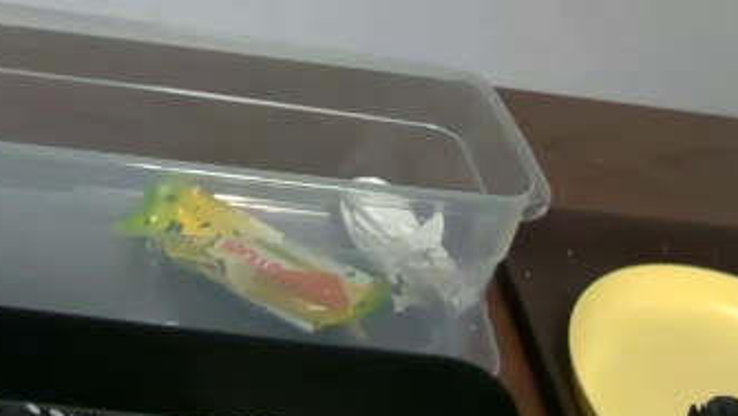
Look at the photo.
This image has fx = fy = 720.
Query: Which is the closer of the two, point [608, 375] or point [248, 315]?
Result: Point [248, 315]
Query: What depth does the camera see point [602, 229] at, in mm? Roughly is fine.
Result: Around 453 mm
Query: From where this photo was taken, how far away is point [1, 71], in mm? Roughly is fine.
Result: Around 348 mm
